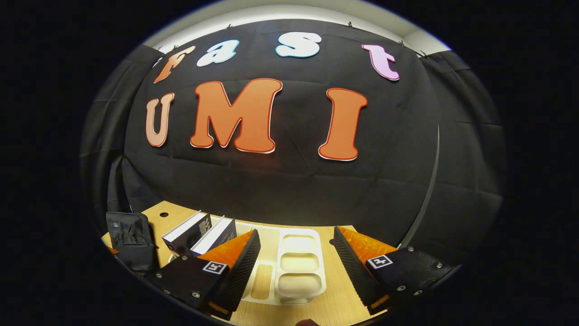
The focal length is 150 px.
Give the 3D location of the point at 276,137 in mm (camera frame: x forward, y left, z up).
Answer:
(476, 46, 111)

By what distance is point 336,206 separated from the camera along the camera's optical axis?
575 mm

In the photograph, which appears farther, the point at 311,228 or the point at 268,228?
the point at 311,228

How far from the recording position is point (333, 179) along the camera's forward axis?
529 mm

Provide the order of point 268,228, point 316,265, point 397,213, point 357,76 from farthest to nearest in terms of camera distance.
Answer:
point 397,213, point 357,76, point 268,228, point 316,265

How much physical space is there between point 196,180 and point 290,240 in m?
0.499

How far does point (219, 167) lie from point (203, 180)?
4.71 inches

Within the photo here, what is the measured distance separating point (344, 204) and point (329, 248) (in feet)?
0.734

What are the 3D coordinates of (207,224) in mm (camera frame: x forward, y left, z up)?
(283, 199, -158)

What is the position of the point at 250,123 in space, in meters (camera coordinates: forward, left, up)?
(0.458, 0.133, 0.166)

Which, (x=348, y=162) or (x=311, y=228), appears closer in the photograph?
(x=348, y=162)

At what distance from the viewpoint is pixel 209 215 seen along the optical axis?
0.297 m

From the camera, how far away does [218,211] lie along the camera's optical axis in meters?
0.608

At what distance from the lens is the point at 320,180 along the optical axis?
1.748 ft

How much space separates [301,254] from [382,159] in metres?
0.490

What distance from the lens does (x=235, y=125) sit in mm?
460

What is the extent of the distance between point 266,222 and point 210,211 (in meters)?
0.289

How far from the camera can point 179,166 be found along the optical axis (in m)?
0.526

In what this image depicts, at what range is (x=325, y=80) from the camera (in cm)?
42.0

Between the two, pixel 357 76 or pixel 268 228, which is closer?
pixel 268 228

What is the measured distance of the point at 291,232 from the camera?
33.7 cm

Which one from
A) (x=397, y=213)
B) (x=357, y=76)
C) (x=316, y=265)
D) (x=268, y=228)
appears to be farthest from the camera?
(x=397, y=213)

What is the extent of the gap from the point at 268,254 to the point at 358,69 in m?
0.820
